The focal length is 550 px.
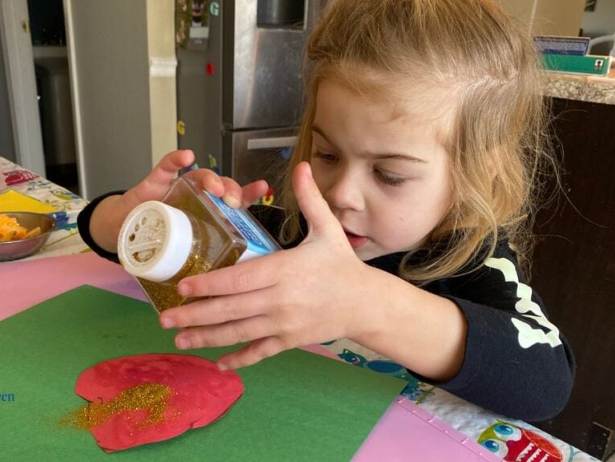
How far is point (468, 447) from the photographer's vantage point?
45cm

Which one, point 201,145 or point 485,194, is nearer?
point 485,194

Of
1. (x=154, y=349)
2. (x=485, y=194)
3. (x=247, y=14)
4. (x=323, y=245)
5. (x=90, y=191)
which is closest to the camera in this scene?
(x=323, y=245)

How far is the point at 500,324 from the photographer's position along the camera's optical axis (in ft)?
1.72

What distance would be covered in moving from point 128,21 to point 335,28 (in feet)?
5.82

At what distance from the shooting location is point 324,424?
449 millimetres

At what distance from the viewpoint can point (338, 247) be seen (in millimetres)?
405

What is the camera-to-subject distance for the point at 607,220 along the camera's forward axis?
1.21 metres

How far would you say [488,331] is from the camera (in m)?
0.51

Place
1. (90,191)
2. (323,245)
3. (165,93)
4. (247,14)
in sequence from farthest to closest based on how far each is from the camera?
(90,191) → (165,93) → (247,14) → (323,245)

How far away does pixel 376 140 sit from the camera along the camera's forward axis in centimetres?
55

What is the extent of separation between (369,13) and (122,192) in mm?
410

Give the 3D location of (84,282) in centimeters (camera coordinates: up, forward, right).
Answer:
(-6, 67, -28)

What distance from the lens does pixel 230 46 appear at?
1882 millimetres

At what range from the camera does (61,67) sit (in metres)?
3.02

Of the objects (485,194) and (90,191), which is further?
(90,191)

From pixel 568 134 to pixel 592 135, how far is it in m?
0.05

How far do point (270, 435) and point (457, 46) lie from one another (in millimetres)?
419

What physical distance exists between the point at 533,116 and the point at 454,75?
19 centimetres

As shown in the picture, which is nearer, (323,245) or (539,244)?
(323,245)

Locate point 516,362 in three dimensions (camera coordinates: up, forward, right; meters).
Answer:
(-0.12, 0.51, 0.19)

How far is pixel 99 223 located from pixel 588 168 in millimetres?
1017

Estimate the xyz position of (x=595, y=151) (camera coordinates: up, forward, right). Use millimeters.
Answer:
(166, 1203, 602)
